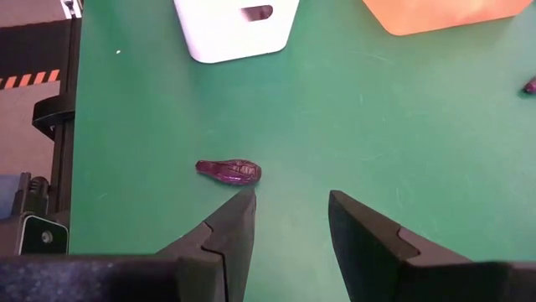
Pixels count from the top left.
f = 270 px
[request] How far ahead of your fingertips is the small eggplant near (x=237, y=172), counting only the way the gripper faces?
[1] 3 in
[2] 5 in
[reply] 2
[request] Does the small eggplant near (x=237, y=172) appear on the left or right relative to the tool tip?
[1] left
[2] right
[reply] 1
